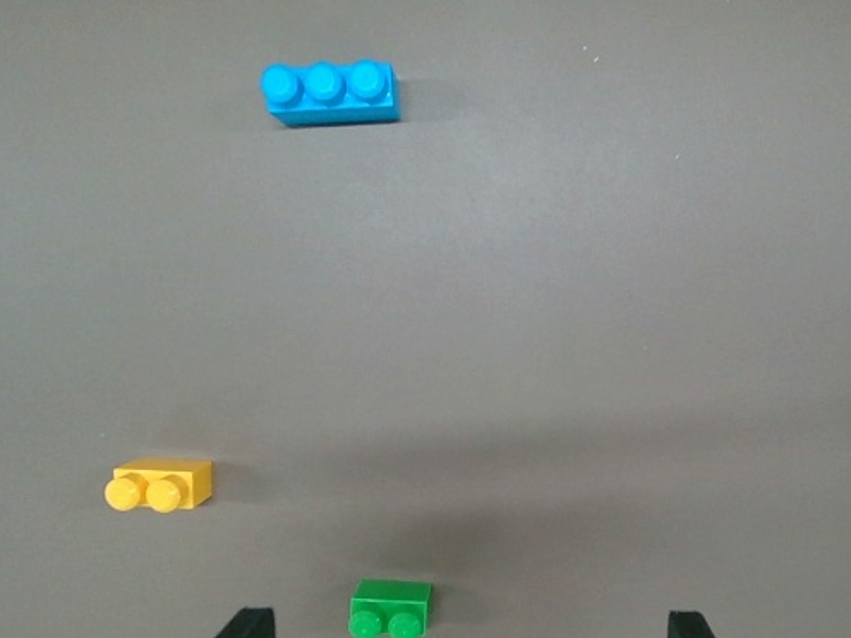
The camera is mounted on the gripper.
Determine the physical width of the green brick.
[A] 2.2 cm
[B] 3.7 cm
[C] 6.3 cm
[D] 1.3 cm
[C] 6.3 cm

What is the depth value of the yellow block?
[A] 31.8 cm
[B] 19.6 cm
[C] 51.5 cm
[C] 51.5 cm

